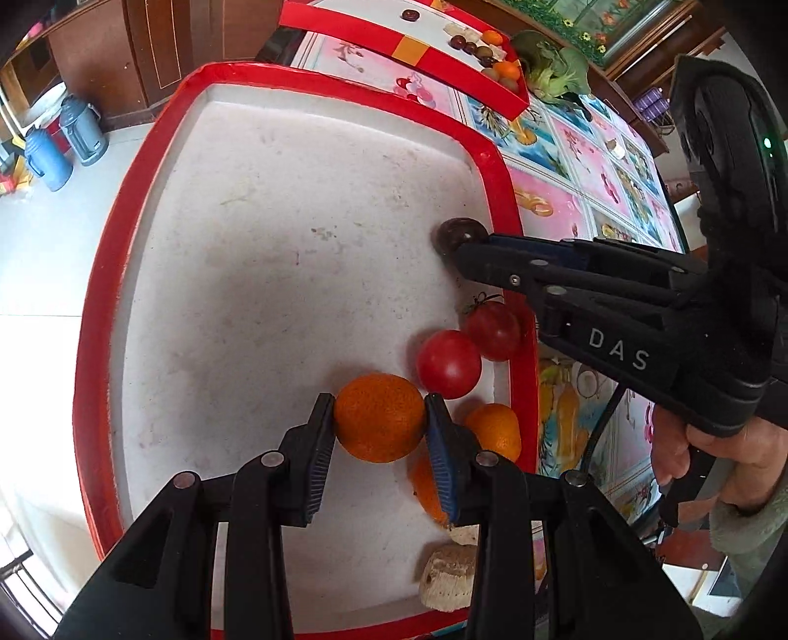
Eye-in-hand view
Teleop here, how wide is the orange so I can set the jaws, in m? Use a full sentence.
The physical width of the orange comes out to 0.033 m.

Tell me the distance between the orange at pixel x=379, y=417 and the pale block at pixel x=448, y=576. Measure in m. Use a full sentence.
In the real scene, the orange and the pale block are separated by 0.095 m, point to point.

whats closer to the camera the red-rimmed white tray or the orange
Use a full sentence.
The nearer to the camera, of the red-rimmed white tray and the orange, is the orange.

